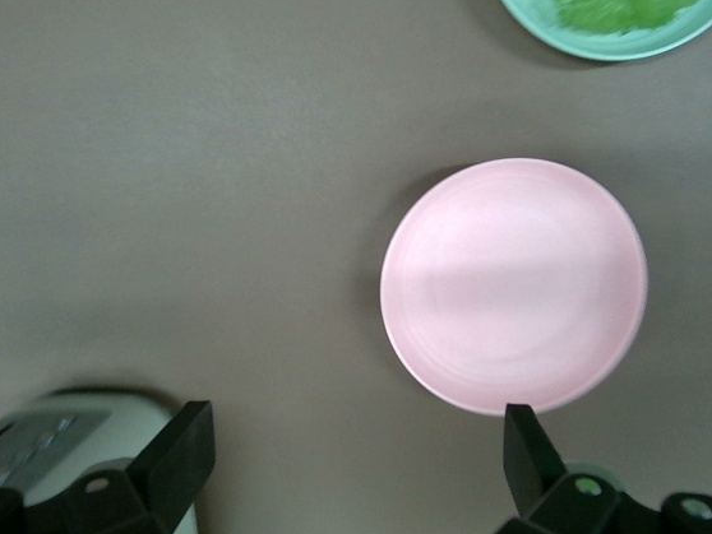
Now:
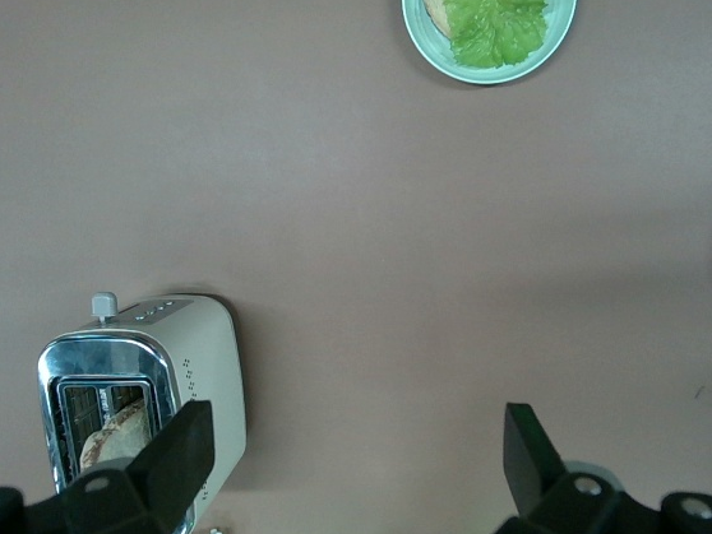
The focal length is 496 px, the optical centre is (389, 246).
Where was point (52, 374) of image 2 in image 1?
out of view
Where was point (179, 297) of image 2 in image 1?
[86, 403]
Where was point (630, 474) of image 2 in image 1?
out of view
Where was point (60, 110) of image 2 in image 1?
out of view
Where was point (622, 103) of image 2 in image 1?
out of view
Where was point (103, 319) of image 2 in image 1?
out of view
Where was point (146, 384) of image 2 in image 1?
out of view
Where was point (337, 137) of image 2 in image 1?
[352, 141]
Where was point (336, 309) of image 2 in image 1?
[345, 411]
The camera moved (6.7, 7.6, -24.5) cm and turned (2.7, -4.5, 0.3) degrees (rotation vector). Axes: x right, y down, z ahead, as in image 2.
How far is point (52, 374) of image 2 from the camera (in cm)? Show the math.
Match in image 1: out of view, so can't triangulate
Depth by eye ≈ 50.0 cm
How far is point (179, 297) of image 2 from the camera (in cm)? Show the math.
Match in image 1: (86, 403)
Lens distortion: small
Corrected for the turn = (86, 403) rotated by (-2.7, 4.5, -0.3) degrees = (134, 423)
Parallax in y = 423 - 297 = 126 px
Pixels from centre = 423 - 246 = 177 px
Depth = (focal length · move down - pixels from centre · move ahead) / parallax = (496 · 7.6 - 177 · (-24.5)) / 126 = (3769.6 - (-4336.5)) / 126 = 8106.1 / 126 = 64.3 cm
